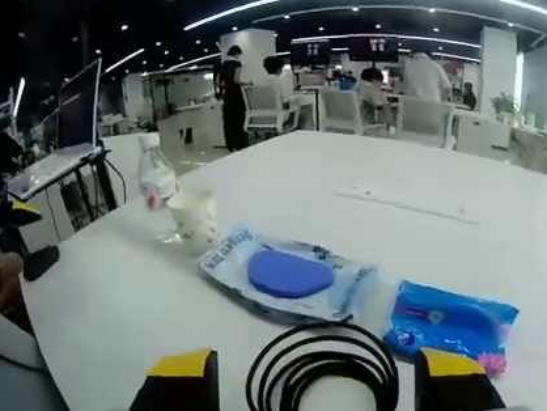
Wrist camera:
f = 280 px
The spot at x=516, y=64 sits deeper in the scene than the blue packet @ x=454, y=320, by 2956 mm.
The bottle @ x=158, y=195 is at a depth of 400 mm.
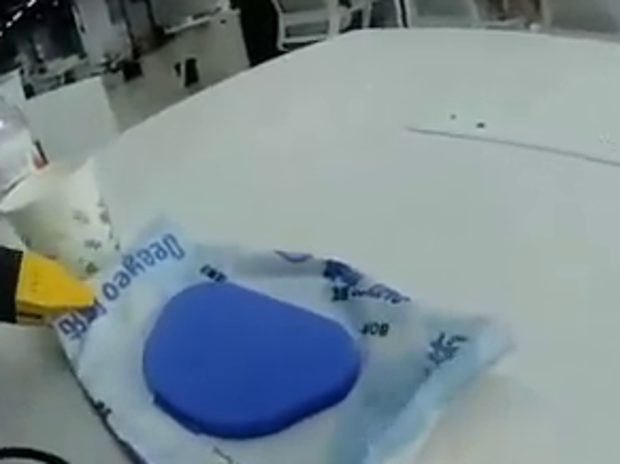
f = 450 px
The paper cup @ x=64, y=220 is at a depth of 244 mm.
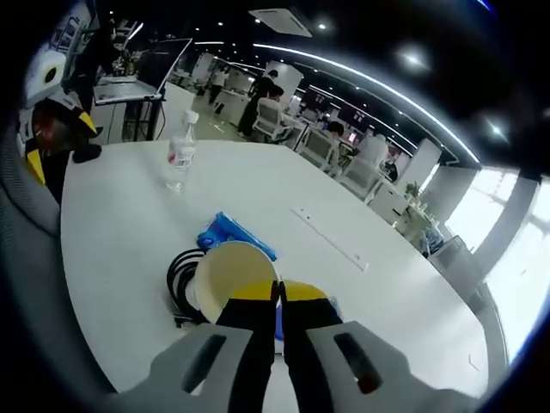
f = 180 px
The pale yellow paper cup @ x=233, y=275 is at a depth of 137 mm.
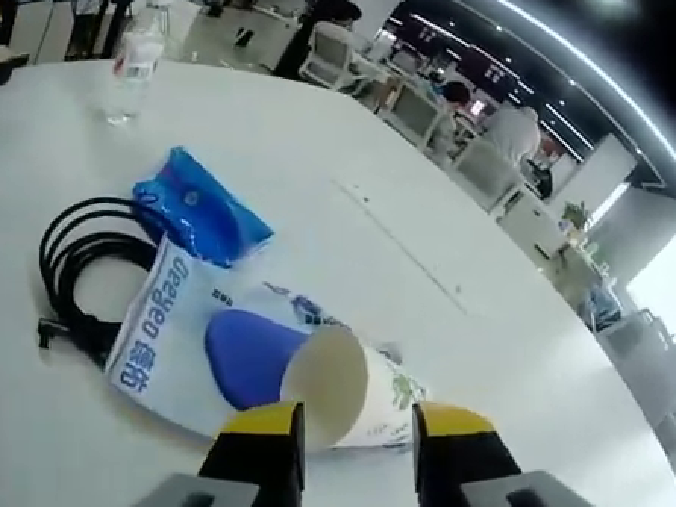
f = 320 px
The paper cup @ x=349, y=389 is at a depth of 148 mm.
